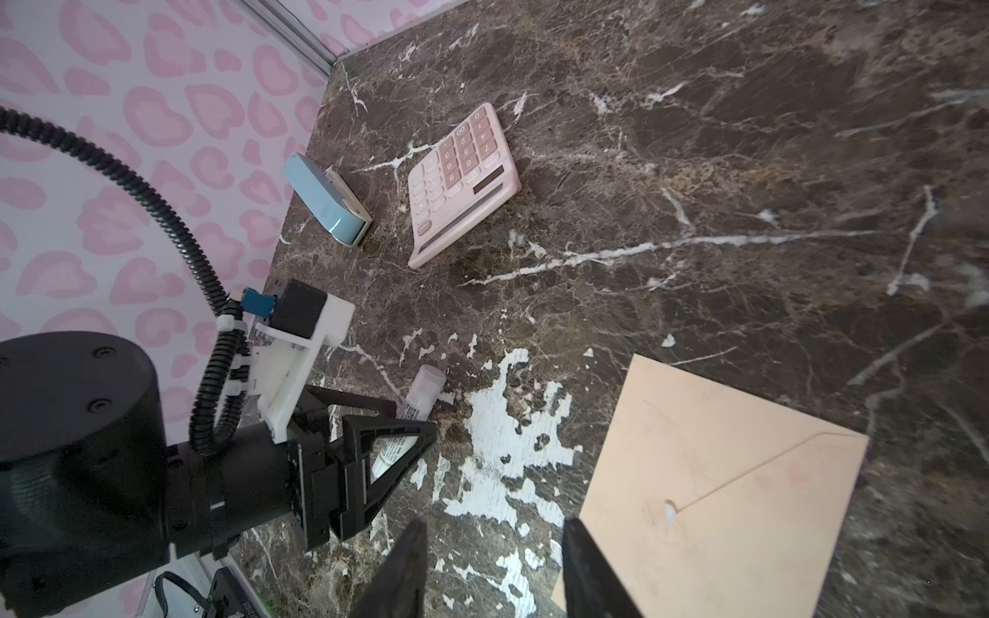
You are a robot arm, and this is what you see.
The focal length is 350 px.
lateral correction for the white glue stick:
left by 54 mm
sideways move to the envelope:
right by 128 mm
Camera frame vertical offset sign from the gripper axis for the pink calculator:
up
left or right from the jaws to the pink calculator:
left
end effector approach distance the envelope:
66 mm
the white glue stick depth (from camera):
307 mm
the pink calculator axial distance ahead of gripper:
279 mm
